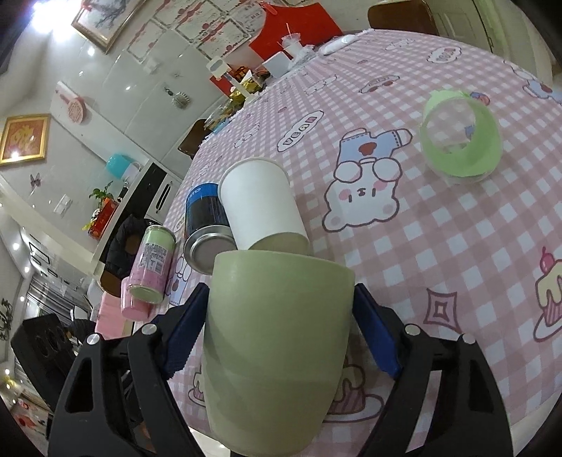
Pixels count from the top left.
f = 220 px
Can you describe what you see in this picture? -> A tilted view shows a pale green rounded object held between dark gripper fingers over a table with a checked, cartoon-patterned cloth, with a white cylinder, cans and a light green ring on it and a tiled wall behind.
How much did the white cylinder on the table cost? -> I can't tell what the white cylinder cost from a photo.
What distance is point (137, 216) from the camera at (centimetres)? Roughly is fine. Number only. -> 114
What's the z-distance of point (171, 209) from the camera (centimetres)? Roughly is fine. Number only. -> 56
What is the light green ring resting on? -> The light green ring is on the checked cloth that covers the table.
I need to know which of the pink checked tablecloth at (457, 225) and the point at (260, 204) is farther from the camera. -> point at (260, 204)
